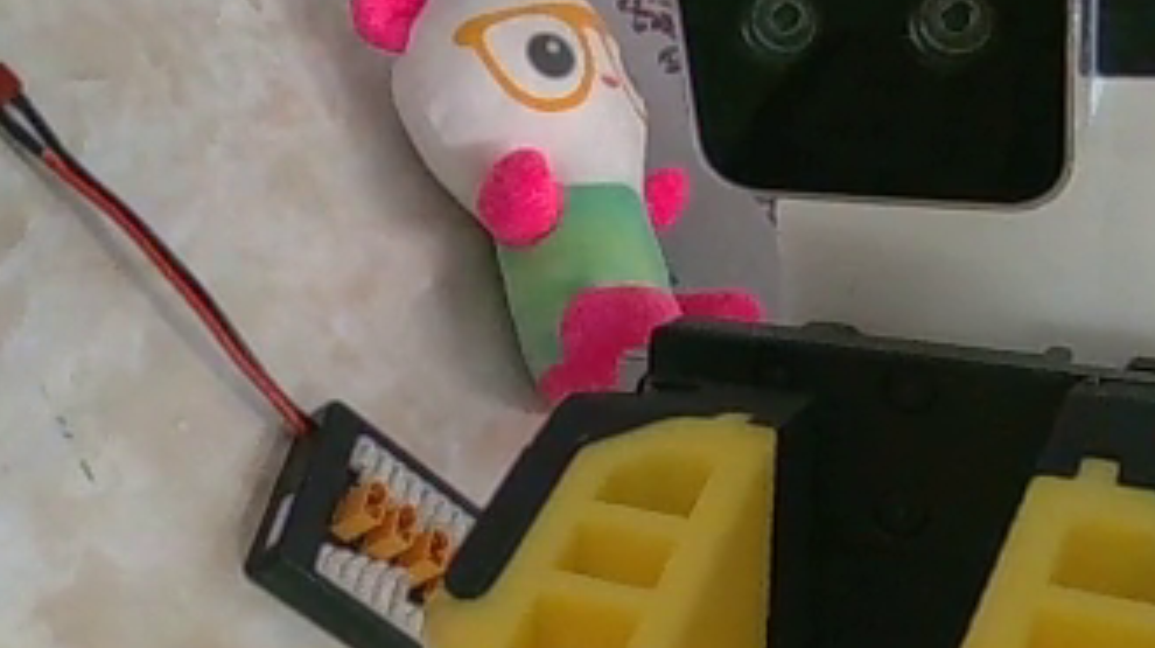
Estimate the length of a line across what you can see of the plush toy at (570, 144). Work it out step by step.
Physical span ≈ 8.8 cm
Opposite edges: (459, 202), (643, 107)
Apparent span = sqrt((643 - 459)^2 + (202 - 107)^2) = 207 px
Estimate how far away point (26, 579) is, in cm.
37.1
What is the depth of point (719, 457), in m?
0.14
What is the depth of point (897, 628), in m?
0.16
